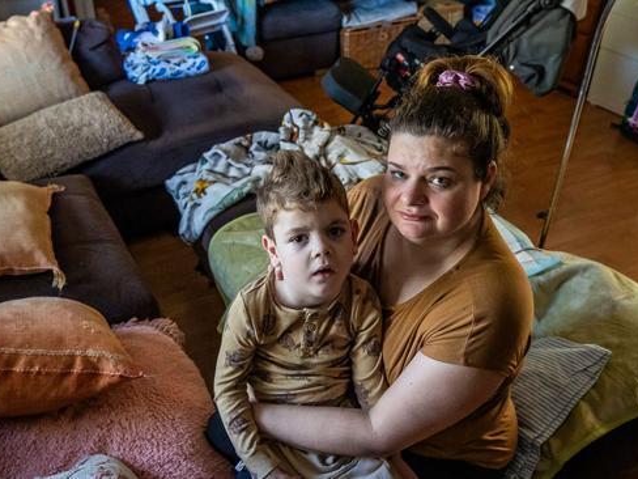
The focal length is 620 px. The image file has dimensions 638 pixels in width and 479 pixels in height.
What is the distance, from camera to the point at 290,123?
247 cm

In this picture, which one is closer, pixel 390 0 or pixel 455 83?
pixel 455 83

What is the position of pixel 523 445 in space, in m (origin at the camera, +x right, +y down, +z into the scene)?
(0.42, 0.42, 1.25)

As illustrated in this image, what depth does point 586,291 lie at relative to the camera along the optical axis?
1621 millimetres

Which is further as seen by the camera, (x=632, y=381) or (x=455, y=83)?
(x=632, y=381)

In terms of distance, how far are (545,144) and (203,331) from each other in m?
2.22

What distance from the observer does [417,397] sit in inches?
38.3

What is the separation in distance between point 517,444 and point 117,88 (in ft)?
7.56

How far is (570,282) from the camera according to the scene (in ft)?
5.47

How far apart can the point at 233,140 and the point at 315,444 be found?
1.61 m

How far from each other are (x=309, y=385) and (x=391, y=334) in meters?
0.17

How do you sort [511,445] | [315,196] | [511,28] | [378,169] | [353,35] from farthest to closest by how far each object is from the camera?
[353,35] → [511,28] → [378,169] → [511,445] → [315,196]

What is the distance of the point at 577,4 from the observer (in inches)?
103

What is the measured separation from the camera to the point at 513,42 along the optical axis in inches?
111

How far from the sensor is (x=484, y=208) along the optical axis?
3.54 feet

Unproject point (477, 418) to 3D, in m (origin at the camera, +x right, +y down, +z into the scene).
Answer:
(0.28, 0.32, 1.09)

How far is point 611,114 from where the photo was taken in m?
3.74

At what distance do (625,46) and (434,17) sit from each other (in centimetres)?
128

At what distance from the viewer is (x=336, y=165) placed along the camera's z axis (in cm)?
218

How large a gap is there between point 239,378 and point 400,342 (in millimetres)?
287

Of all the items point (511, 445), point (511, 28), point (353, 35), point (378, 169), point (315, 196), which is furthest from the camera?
point (353, 35)

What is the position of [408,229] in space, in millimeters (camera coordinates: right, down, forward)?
(148, -16, 1023)

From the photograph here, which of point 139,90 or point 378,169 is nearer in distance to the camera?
point 378,169
